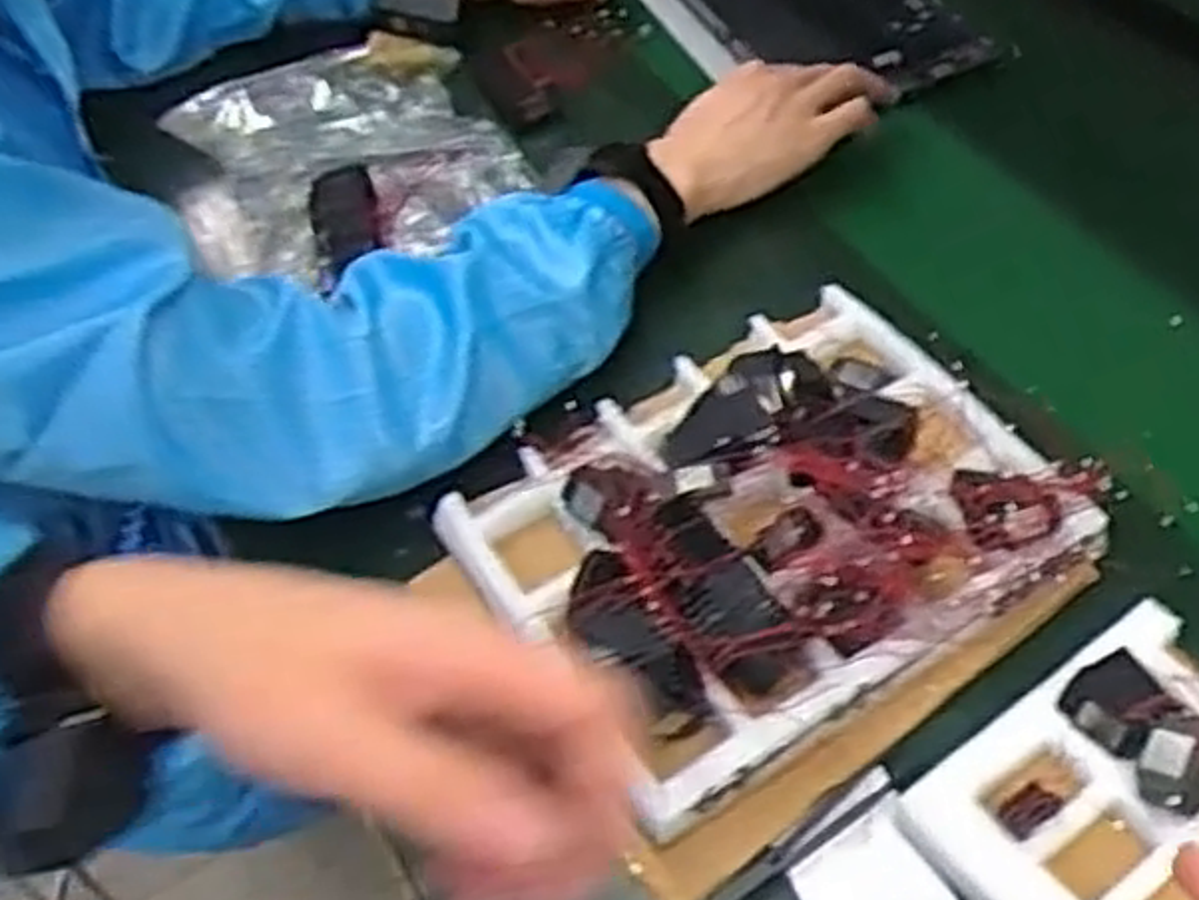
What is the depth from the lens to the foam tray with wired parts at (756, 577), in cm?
59.8
